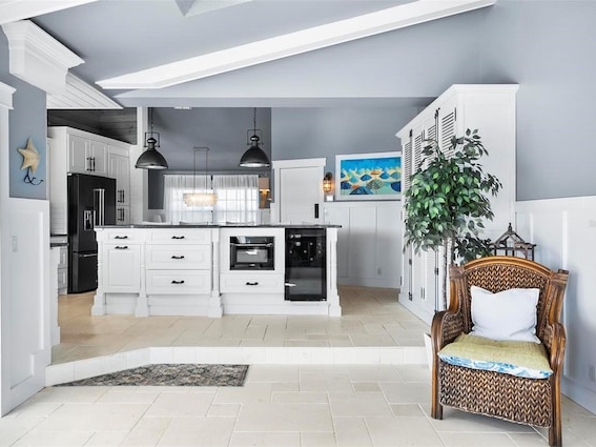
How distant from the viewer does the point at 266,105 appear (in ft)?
15.1

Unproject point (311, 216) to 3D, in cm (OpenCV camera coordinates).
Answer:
(22, -12, 747)

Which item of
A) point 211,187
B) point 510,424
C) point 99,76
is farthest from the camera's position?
point 211,187

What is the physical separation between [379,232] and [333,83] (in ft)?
10.3

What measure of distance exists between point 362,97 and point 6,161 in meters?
2.89

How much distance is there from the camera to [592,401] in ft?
8.86

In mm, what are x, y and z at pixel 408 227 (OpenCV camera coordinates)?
(828, 32, 3429)

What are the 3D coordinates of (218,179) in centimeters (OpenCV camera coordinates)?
(-194, -107, 1100)

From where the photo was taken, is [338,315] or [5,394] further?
[338,315]

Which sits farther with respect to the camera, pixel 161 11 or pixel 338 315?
pixel 338 315

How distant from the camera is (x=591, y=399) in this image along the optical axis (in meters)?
2.71

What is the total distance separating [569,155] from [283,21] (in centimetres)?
230

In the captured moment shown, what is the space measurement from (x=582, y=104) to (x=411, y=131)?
6.86ft

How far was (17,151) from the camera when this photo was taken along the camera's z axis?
2833 mm

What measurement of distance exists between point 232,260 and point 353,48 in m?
2.44

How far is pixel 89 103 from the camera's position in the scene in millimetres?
4325

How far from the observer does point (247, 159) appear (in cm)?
672

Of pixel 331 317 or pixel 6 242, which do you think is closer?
pixel 6 242

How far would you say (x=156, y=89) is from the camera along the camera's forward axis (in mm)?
4235

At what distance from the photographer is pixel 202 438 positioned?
2390mm

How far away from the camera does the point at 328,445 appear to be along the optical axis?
2.32m

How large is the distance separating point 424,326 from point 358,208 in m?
2.91

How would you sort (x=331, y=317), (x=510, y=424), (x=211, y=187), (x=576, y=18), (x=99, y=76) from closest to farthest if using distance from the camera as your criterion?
1. (x=510, y=424)
2. (x=576, y=18)
3. (x=99, y=76)
4. (x=331, y=317)
5. (x=211, y=187)
